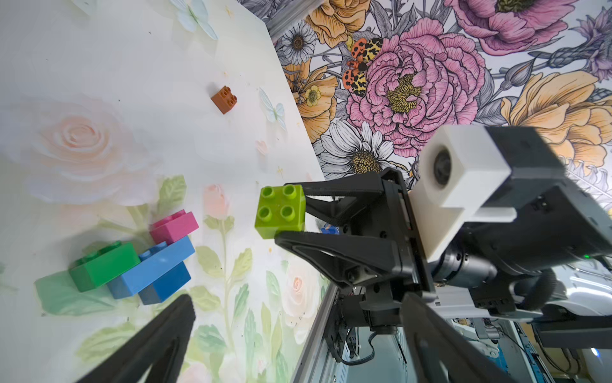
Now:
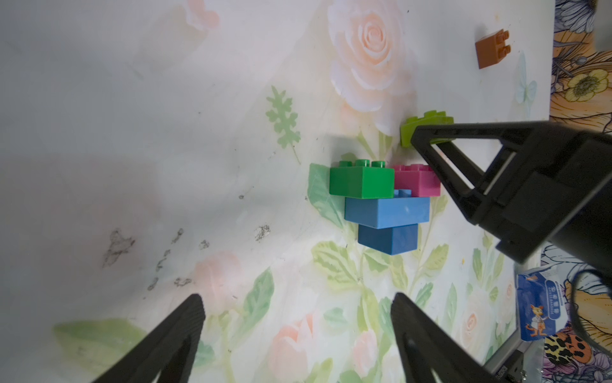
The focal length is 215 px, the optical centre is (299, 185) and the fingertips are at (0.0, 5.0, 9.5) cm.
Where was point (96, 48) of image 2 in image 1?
out of view
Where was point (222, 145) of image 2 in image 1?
out of view
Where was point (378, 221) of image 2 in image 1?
[130, 289]
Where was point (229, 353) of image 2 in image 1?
out of view
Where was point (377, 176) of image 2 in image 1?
[105, 261]
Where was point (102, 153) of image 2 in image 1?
out of view
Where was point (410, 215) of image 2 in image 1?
[169, 261]
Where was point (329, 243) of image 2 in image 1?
[101, 331]
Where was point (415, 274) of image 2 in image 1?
[225, 287]
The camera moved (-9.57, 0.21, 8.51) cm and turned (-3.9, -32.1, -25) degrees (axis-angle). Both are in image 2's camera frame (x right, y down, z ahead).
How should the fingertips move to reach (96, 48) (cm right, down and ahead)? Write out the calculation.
Same point in image 1: out of view, so can't triangulate
Depth by eye: about 9.3 cm
Right of the camera: about -8.9 cm
Down from the camera: about -5.5 cm
Offset = (right, down, depth) - fingertips = (-8.9, -5.5, 9.3) - (0.0, 5.0, 9.5) = (-8.9, -10.5, -0.2) cm
Between the fingers? no
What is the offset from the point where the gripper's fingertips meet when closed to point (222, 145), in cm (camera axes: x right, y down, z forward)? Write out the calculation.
Same point in image 1: out of view, so can't triangulate
Depth by eye: about 12.1 cm
Right of the camera: about -4.3 cm
Down from the camera: about -2.1 cm
Offset = (right, down, depth) - fingertips = (-4.3, -2.1, 12.1) - (0.0, 5.0, 9.5) = (-4.3, -7.1, 2.6) cm
Between the fingers? no
